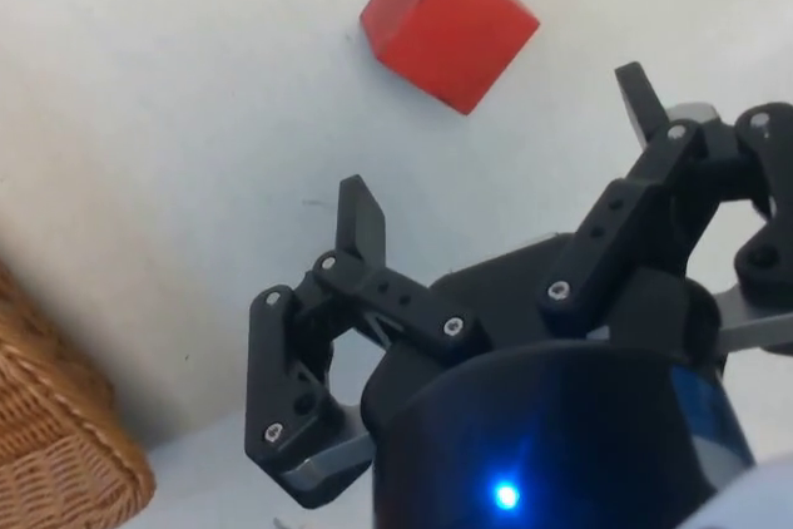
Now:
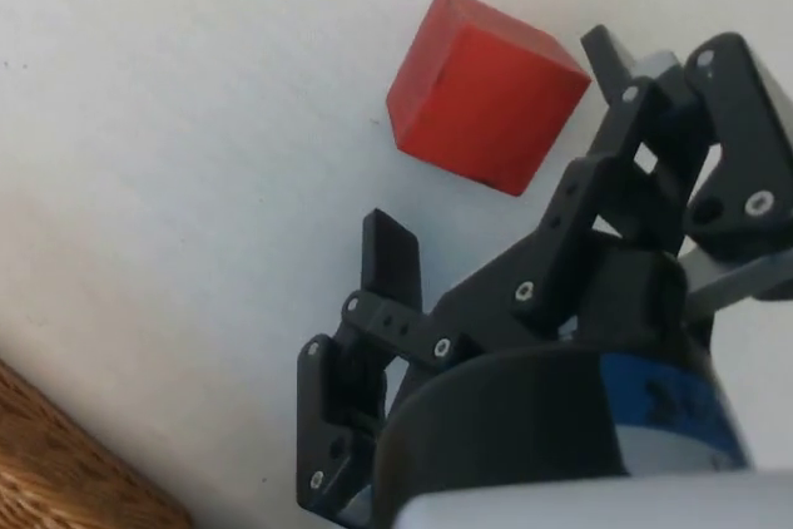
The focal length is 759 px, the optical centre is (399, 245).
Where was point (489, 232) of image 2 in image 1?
[426, 153]
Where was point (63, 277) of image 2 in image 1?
[32, 138]
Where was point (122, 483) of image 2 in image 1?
[57, 343]
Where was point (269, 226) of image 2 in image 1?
[236, 118]
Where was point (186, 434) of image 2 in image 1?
[122, 307]
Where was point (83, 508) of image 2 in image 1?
[33, 351]
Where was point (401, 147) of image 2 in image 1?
[378, 58]
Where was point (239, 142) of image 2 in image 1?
[223, 35]
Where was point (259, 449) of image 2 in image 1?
[188, 329]
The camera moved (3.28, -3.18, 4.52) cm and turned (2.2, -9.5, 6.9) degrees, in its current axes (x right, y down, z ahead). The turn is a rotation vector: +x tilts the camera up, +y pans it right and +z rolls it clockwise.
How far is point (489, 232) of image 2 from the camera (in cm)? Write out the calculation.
Match in image 1: (426, 153)
Lens distortion: small
Without the rotation = (426, 153) rotated by (-2.2, 9.5, -6.9) degrees = (543, 171)
Disparity in y = 171 − 232 = -61 px
Pixels from centre = 171 − 245 = -74 px
Depth = (focal length × move down − pixels from centre × move ahead) ÷ disparity = (759 × (-3.18) − (-74) × 4.52) ÷ (-61) = (-2413.62 − (-334.48)) ÷ (-61) = -2079.14 ÷ (-61) = 34.1 cm
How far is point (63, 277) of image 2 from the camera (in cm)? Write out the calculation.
Match in image 1: (32, 138)
Lens distortion: small
Without the rotation = (32, 138) rotated by (-2.2, 9.5, -6.9) degrees = (170, 208)
Disparity in x = 170 − 63 = 107 px
Pixels from centre = 170 − 399 = -229 px
Depth = (focal length × move right − pixels from centre × move ahead) ÷ disparity = (759 × 3.28 − (-229) × 4.52) ÷ 107 = (2489.52 − (-1035.08)) ÷ 107 = 3524.6 ÷ 107 = 32.9 cm
